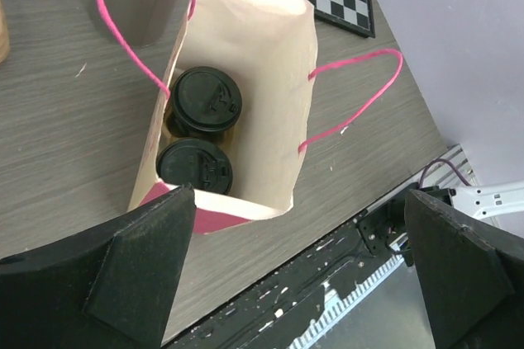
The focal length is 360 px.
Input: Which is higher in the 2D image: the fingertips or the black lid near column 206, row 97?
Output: the black lid near column 206, row 97
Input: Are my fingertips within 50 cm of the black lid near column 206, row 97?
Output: yes
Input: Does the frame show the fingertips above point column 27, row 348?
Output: yes
